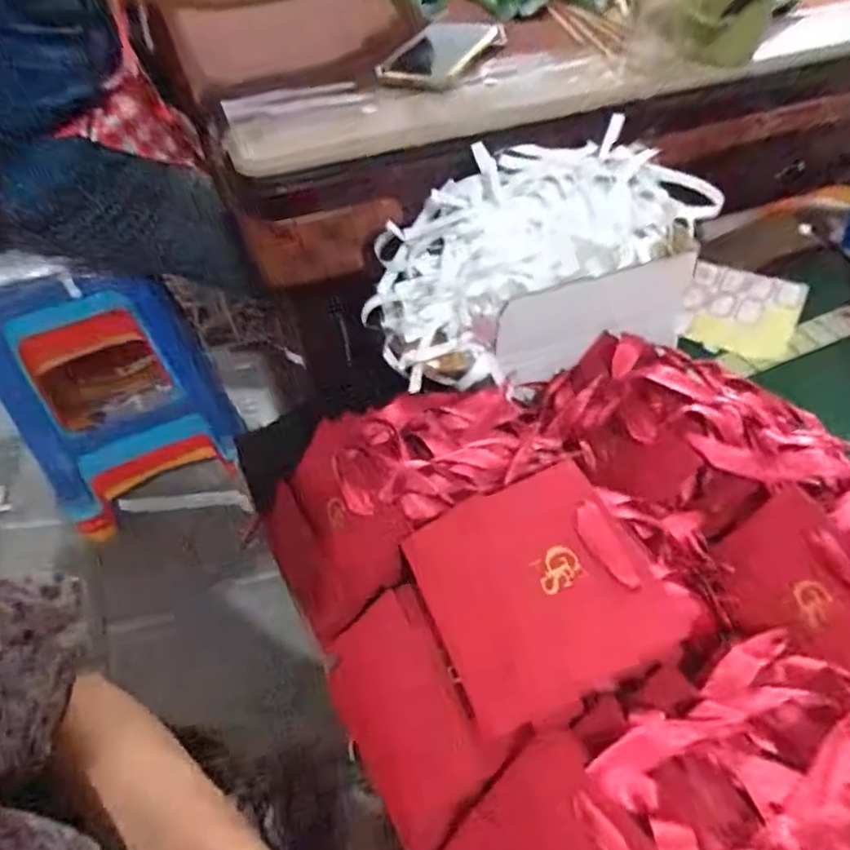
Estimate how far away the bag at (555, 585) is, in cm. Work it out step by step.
Opposite edges: (476, 723), (696, 604)
Real span: about 16.8 cm
Apparent span = sqrt((696 - 476)^2 + (723 - 604)^2) = 250 px
Focal length: about 580 px
Distance = focal length * real span / apparent span = 580 * 16.8 / 250 = 39.0 cm
